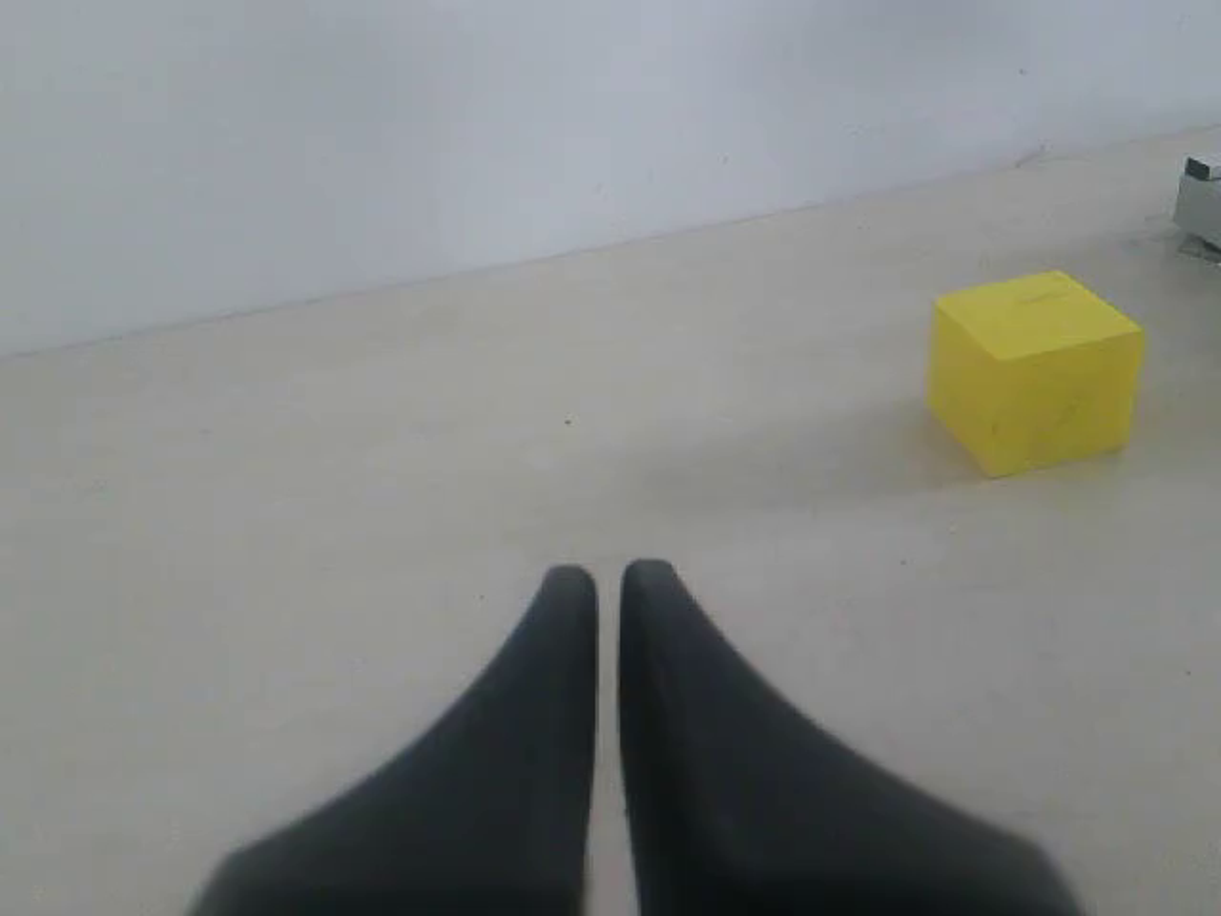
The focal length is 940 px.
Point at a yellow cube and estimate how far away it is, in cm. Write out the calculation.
Pixel: (1033, 369)
Opposite edges: (928, 394), (1142, 349)
Size in the image = √((1142 - 928)² + (394 - 349)²) = 219 px
Actual size ≈ 9.0 cm
Distance from the camera = focal length · actual size / size in the image = 940 · 9.0 / 219 = 38.6 cm
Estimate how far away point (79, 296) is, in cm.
65.1
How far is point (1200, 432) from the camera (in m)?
0.407
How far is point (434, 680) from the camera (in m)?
0.344
